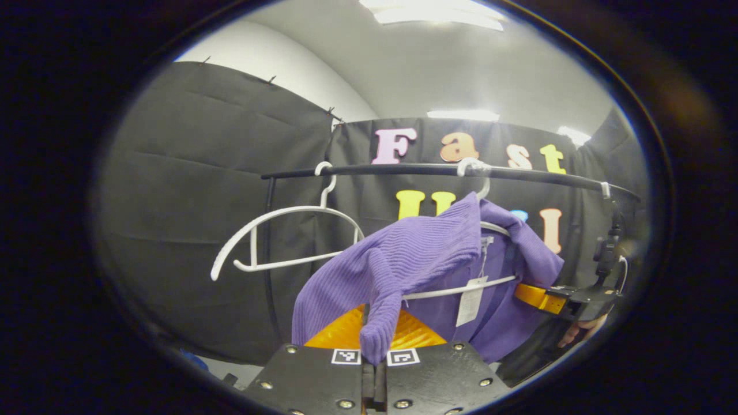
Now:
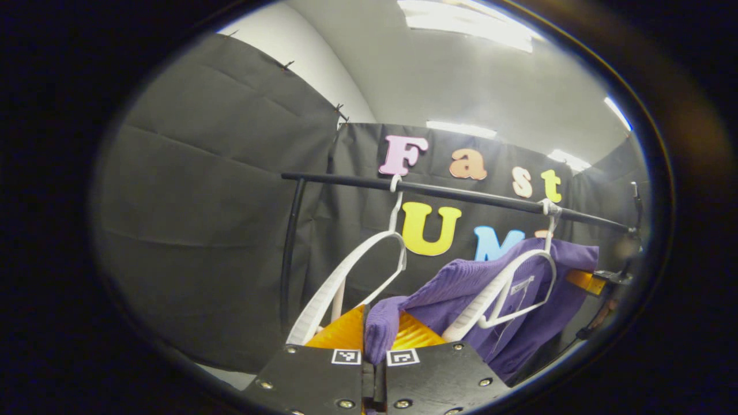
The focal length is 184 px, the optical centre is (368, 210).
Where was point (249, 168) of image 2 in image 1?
[251, 175]
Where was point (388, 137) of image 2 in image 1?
[378, 131]
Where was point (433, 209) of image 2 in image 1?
[427, 195]
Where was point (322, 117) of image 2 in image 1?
[315, 122]
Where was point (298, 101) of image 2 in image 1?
[288, 111]
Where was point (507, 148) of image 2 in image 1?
[499, 127]
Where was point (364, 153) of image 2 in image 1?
[358, 150]
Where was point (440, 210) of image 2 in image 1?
[433, 195]
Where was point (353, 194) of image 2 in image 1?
[350, 188]
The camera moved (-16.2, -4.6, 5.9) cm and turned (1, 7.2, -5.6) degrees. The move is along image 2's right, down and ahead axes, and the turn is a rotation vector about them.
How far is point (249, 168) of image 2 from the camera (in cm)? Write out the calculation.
In image 1: (251, 175)
Lens distortion: too large to triangulate
Estimated depth ~ 67.4 cm
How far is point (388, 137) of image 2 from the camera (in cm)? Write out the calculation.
In image 1: (378, 131)
Lens distortion: too large to triangulate
Estimated depth ~ 121.1 cm
